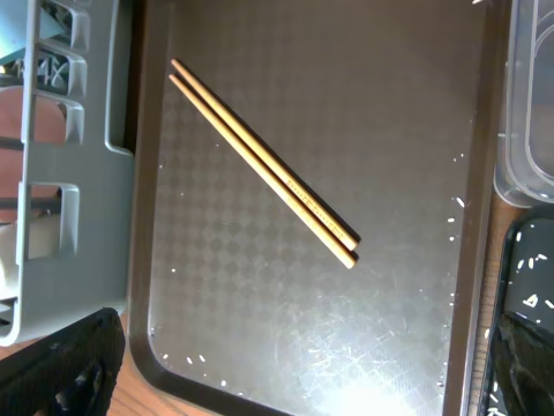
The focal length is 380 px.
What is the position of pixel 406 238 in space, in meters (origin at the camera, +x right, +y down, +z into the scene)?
(0.092, 0.022, 0.260)

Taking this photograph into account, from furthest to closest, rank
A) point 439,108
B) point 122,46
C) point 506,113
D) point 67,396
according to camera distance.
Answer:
1. point 122,46
2. point 439,108
3. point 506,113
4. point 67,396

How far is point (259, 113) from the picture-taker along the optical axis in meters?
0.314

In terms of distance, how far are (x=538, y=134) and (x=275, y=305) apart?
0.738ft

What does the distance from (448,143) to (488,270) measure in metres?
0.088

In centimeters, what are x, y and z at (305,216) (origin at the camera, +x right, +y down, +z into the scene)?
(2.3, 0.7, 29.5)

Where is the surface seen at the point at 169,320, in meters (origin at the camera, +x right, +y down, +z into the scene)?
(-0.102, 0.107, 0.363)

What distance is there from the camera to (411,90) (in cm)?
25.7

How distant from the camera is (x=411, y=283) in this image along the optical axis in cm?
25.9

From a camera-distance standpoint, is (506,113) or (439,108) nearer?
(506,113)

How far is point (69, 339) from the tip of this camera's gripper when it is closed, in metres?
0.051

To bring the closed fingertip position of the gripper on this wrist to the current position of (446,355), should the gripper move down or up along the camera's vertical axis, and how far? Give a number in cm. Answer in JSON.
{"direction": "down", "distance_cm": 6.6}

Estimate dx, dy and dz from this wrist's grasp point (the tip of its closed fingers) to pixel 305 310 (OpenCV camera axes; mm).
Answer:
(17, 47, 203)

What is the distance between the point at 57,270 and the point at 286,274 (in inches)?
7.64

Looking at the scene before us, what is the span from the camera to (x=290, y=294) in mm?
304

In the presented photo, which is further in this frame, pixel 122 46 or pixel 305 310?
pixel 122 46

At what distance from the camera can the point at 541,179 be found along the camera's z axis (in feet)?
0.716

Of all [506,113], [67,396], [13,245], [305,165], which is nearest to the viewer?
[67,396]

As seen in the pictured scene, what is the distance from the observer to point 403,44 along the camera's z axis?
259mm

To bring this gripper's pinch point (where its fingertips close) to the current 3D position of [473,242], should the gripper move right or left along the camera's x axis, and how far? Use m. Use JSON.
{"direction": "right", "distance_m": 0.124}

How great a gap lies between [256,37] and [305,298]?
0.219 m

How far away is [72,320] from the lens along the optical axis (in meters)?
0.341

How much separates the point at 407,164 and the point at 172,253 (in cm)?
22.7

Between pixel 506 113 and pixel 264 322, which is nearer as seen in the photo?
pixel 506 113

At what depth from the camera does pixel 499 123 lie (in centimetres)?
23.0

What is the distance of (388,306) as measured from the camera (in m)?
0.266

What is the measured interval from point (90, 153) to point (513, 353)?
34.9cm
